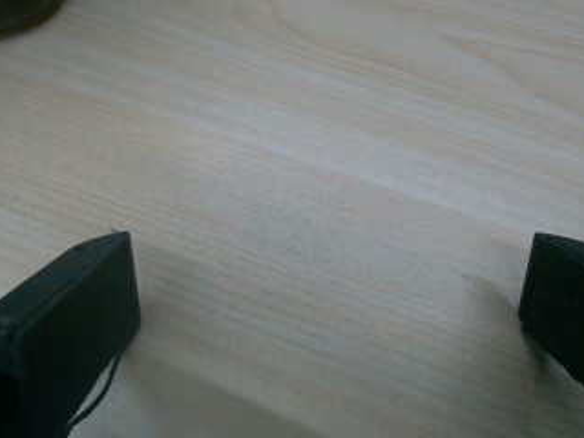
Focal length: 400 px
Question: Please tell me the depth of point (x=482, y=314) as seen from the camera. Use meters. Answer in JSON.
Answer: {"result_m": 0.100}

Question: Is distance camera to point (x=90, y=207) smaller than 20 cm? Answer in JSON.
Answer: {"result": true}

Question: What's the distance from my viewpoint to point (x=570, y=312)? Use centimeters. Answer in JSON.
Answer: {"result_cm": 7.3}

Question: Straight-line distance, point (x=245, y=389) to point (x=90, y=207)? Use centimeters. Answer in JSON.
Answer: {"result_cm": 6.8}

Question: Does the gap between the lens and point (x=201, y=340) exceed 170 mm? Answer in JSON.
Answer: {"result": false}

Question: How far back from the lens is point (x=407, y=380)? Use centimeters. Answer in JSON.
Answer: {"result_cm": 9.4}

